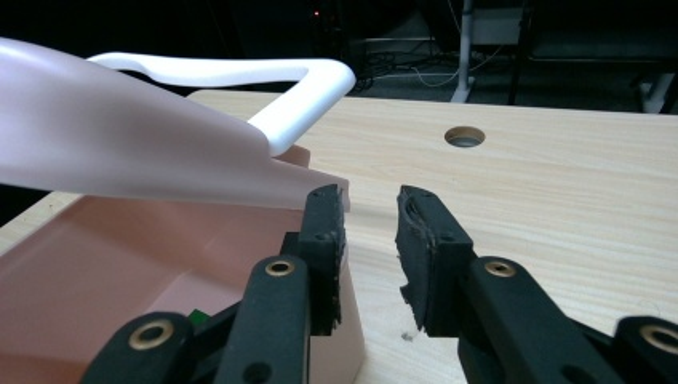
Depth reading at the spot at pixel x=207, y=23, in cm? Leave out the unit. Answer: 151.7
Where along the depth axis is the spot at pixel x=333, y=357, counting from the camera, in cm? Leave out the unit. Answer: 21.2
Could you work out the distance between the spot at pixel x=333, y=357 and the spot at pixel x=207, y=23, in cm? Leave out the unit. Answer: 165.4
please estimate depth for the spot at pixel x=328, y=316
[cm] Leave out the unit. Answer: 7.5
